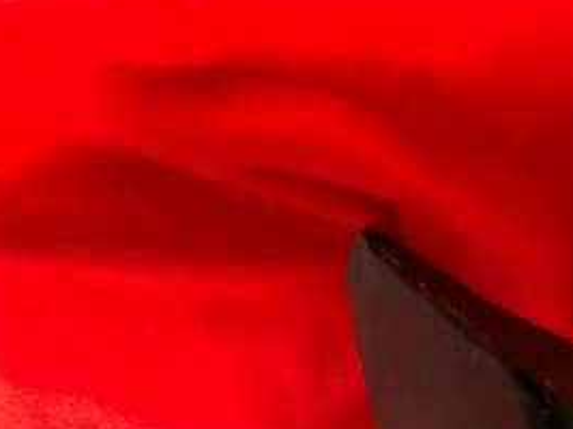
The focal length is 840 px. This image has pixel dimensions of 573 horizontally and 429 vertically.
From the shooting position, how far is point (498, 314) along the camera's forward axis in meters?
0.111

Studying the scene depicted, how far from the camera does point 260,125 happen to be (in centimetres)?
13.9

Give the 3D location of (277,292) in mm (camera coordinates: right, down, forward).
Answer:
(-2, 14, 160)

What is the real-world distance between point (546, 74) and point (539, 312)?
4.3 centimetres

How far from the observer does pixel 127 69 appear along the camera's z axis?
0.141 m

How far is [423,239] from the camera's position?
0.146m

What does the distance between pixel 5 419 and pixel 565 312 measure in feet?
0.410

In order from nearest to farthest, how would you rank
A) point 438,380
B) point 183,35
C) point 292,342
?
point 438,380
point 183,35
point 292,342

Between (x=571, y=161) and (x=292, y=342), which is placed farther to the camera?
(x=292, y=342)

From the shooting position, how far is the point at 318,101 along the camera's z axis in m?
0.138

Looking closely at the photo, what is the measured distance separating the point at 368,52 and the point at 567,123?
3.2cm

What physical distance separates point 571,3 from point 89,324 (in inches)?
4.24

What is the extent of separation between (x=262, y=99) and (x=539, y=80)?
4.2cm

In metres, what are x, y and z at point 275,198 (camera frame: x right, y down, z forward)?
(-0.002, -0.003, 0.150)

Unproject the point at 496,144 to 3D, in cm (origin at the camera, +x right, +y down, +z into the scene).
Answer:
(3.2, -1.1, 13.8)

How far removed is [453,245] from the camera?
14.5 centimetres

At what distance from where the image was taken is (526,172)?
0.459ft

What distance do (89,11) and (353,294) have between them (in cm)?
6.9

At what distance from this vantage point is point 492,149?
138 millimetres

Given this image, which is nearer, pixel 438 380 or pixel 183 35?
pixel 438 380

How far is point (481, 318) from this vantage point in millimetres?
108

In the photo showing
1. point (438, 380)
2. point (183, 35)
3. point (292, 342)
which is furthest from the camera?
point (292, 342)

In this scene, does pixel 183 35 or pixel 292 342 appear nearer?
pixel 183 35
